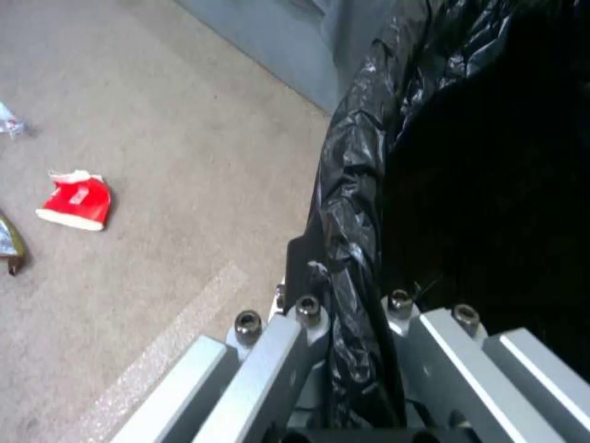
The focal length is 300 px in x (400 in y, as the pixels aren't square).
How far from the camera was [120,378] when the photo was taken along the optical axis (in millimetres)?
456

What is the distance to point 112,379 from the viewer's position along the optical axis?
45.7cm

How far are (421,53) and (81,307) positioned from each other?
591 millimetres

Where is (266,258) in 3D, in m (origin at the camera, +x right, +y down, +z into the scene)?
(-0.048, 0.044, 0.536)

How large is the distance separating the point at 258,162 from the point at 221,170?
79 millimetres

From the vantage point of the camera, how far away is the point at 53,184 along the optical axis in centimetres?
66.2

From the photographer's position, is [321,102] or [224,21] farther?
[224,21]

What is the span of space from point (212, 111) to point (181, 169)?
150 mm

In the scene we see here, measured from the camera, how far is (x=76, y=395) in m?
0.450

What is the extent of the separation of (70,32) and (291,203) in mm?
935

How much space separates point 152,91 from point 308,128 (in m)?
0.434

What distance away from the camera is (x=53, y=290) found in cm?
53.7

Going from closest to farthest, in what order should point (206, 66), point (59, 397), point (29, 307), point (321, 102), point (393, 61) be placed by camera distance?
point (393, 61) → point (59, 397) → point (29, 307) → point (321, 102) → point (206, 66)

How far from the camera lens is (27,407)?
17.61 inches

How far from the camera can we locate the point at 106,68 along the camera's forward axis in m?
0.864

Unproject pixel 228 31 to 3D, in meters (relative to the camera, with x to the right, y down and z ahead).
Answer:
(-0.181, -0.406, 0.837)

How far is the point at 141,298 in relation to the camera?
0.516 m

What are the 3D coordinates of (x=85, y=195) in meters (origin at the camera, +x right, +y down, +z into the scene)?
(-0.417, -0.045, 0.600)

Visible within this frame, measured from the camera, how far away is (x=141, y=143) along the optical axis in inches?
27.62

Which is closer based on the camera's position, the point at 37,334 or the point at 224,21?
the point at 37,334

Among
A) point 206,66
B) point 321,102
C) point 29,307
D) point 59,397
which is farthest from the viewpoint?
point 206,66

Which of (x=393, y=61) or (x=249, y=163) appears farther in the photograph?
(x=249, y=163)

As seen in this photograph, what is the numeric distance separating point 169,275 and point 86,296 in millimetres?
148
